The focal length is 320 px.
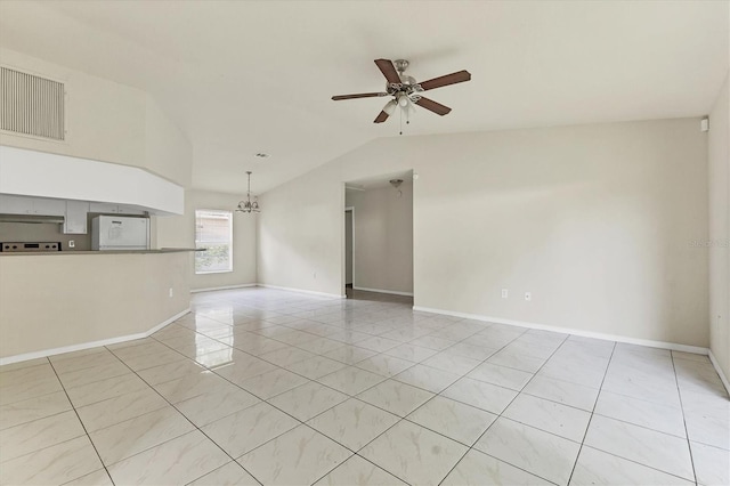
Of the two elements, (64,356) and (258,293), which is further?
(258,293)

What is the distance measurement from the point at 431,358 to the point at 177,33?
3.85m

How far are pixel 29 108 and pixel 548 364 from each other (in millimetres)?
5707

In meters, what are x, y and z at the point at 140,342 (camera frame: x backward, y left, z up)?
(-3.89, 2.74, -1.22)

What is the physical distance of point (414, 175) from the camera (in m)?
5.75

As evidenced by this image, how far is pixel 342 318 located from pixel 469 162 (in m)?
3.26

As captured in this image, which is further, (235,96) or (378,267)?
(378,267)

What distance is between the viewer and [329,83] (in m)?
3.62

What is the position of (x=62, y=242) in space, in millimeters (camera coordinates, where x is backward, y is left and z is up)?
(-4141, 3942, 7)

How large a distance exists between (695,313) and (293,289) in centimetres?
719

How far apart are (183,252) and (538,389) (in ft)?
17.4

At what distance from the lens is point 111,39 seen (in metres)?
2.81

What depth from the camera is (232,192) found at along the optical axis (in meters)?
8.73

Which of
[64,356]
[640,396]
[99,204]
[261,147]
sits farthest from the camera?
[261,147]

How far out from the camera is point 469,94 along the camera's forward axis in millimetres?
3633

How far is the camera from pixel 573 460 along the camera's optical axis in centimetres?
181

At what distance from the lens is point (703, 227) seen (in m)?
3.54

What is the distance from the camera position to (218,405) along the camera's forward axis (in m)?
2.39

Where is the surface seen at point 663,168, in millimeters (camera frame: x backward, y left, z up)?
(-3707, -3476, 871)

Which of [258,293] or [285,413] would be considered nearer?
[285,413]

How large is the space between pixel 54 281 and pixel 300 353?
9.20 ft

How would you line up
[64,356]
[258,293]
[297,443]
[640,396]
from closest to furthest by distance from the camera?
[297,443] → [640,396] → [64,356] → [258,293]

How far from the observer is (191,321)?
5000 millimetres
